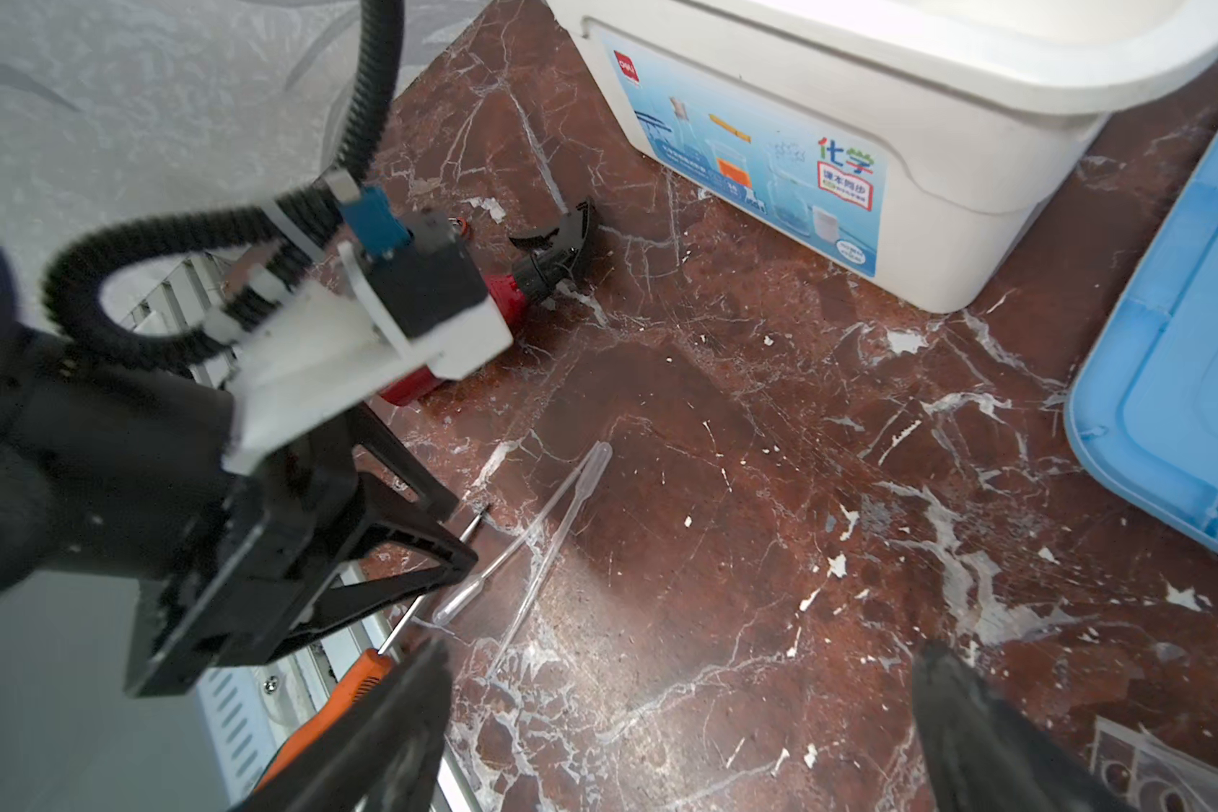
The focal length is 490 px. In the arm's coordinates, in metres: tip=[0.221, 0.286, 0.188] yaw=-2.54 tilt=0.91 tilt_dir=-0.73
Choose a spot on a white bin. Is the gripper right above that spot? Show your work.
White bin: pixel (887, 97)
Spot straight below the gripper: (770, 625)
Offset right in the picture ≈ 0.069 m
Offset up in the picture ≈ 0.161 m
Picture right, in the arm's axes = (cos(yaw), sin(yaw)) = (cos(-2.54), sin(-2.54)) = (-0.824, -0.566)
Picture up, in the arm's axes = (-sin(yaw), cos(yaw)) = (0.566, -0.824)
Move = offset right * picture right + offset up * picture up = 0.069 * (-0.824, -0.566) + 0.161 * (0.566, -0.824) = (0.034, -0.172) m
Target = tip + move = (0.221, 0.286) + (0.034, -0.172) = (0.255, 0.114) m
Length of the move = sqrt(0.034^2 + (-0.172)^2) = 0.175 m
Lined up (within 0.02 m)? 0.175 >= 0.02, so no
